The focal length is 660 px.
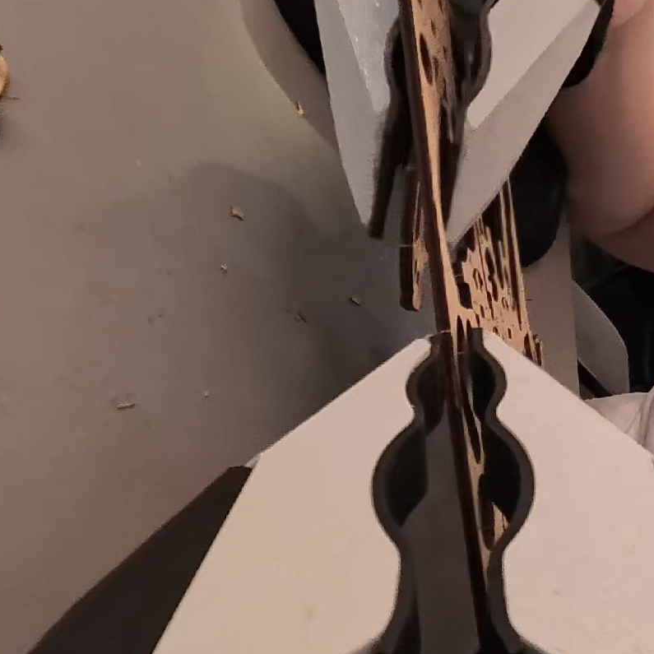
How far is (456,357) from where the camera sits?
13.3 cm

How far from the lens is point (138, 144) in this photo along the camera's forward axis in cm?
21.7

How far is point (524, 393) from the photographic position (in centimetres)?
10.6

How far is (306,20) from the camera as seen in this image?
0.283 m

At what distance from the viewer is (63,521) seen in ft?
0.523

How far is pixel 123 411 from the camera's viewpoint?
0.586 ft

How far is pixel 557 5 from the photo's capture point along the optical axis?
14.9cm
